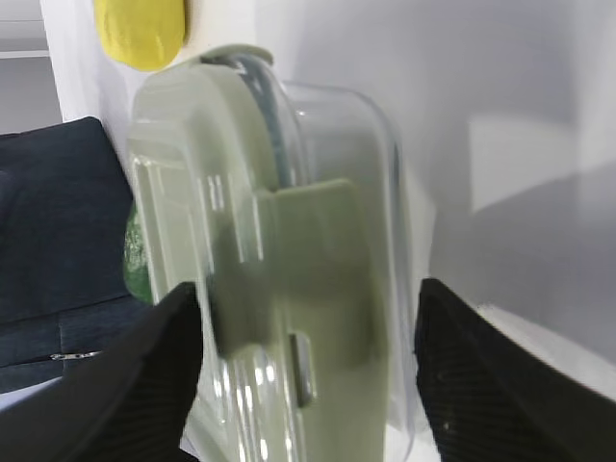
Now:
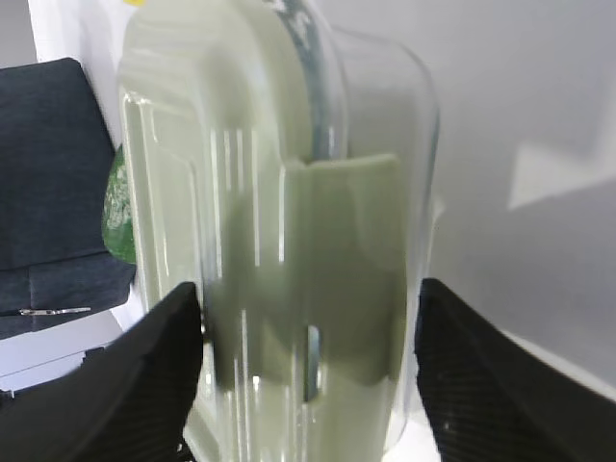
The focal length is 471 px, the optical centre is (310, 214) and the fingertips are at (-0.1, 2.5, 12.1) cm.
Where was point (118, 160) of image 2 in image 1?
[133, 205]
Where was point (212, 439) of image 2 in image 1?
[222, 456]
